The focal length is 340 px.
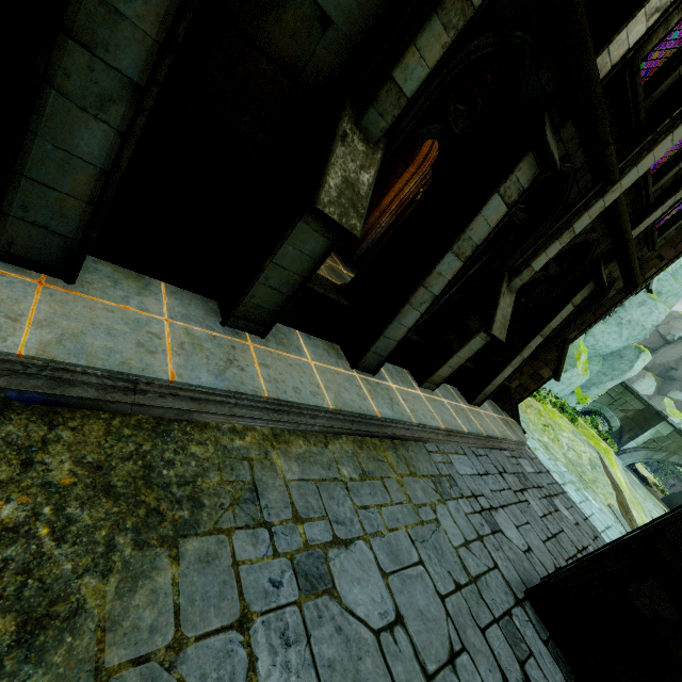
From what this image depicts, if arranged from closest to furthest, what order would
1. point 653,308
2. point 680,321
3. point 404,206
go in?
point 404,206
point 653,308
point 680,321

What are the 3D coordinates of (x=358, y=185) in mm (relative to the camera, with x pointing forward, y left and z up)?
(4047, -209, 1840)

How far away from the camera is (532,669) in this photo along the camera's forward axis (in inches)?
163

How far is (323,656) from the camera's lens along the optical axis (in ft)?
8.89

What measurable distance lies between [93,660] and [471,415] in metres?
8.72

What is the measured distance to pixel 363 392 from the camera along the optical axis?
19.3 feet

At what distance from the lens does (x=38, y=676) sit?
5.77ft

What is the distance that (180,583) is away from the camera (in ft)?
8.02

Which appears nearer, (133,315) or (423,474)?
(133,315)

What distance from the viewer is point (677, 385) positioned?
49.5m

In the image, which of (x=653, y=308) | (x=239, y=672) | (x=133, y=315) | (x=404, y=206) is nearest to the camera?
(x=239, y=672)

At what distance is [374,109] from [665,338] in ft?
238

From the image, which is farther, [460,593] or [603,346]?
[603,346]

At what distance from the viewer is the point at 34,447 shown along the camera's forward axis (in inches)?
97.0

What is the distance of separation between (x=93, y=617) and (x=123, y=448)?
1.17 metres

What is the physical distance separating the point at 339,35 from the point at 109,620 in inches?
206

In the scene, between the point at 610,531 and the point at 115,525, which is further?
the point at 610,531

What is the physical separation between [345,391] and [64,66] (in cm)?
463

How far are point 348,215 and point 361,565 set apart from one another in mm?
3859

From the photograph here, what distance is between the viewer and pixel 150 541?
2508 millimetres

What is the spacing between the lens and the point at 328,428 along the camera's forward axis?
4.92 meters

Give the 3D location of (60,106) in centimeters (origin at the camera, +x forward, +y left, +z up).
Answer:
(263, 217, 181)

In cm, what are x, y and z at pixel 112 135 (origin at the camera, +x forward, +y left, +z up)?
(287, 192, 173)
